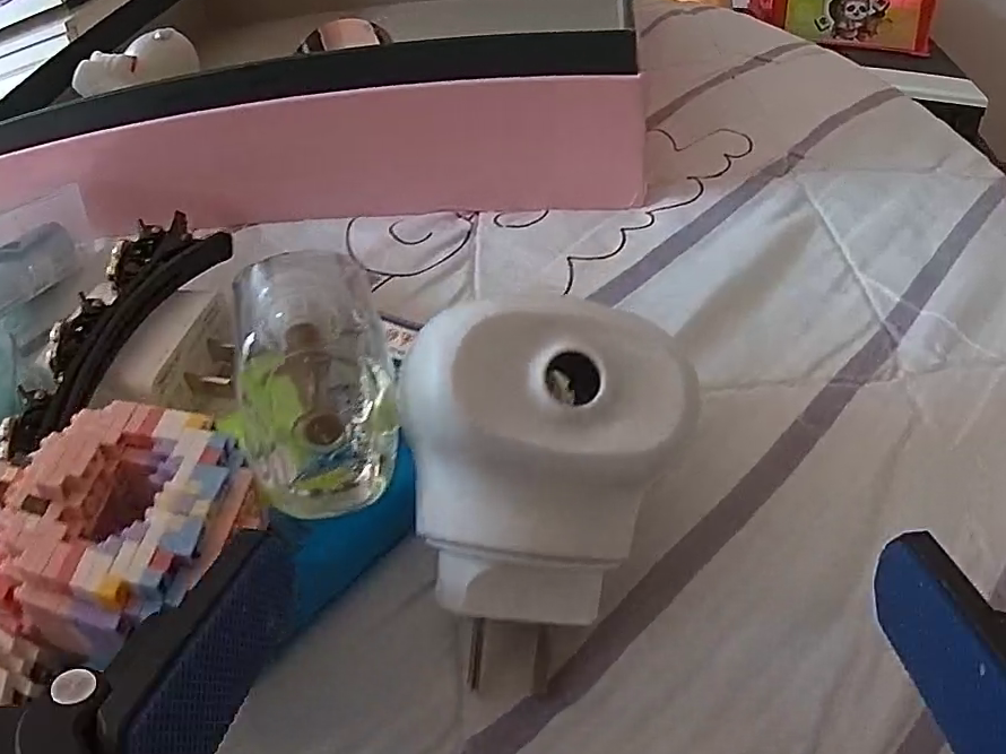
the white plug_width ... 38 millimeters
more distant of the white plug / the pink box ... The pink box
